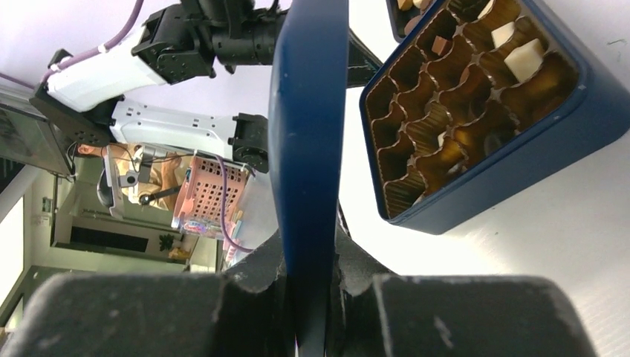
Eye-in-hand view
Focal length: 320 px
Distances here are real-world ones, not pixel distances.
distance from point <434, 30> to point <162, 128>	42.0 cm
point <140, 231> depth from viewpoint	500.8 cm
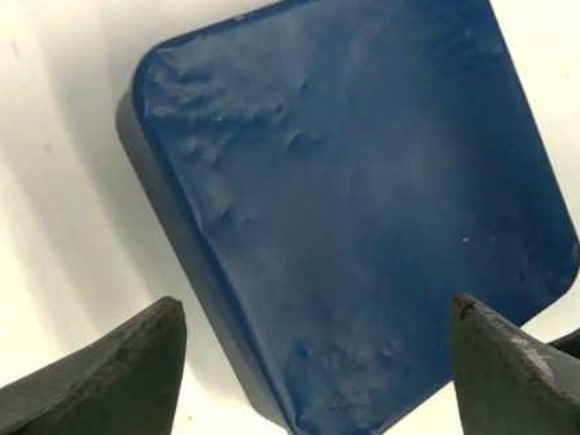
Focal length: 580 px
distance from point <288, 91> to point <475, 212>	10.8 cm
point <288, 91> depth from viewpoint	23.9 cm
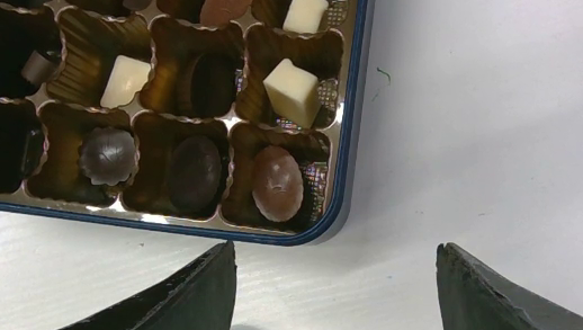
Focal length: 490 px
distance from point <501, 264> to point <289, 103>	12.7 cm
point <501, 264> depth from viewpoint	22.5 cm
